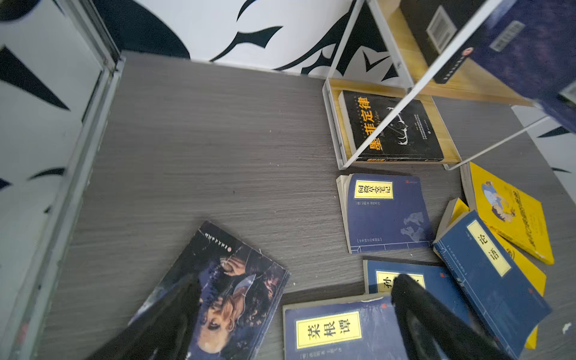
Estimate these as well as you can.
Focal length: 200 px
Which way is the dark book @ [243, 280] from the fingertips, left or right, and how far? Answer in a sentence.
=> The lateral move that lines the hand up with the dark book @ [243, 280] is 6.9 centimetres to the left.
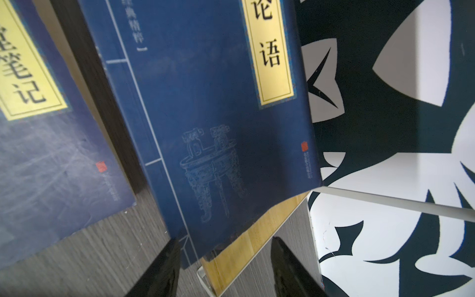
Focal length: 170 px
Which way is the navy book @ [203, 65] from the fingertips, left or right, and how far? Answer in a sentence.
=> The lateral move that lines the hand up with the navy book @ [203, 65] is 1.3 centimetres to the left.
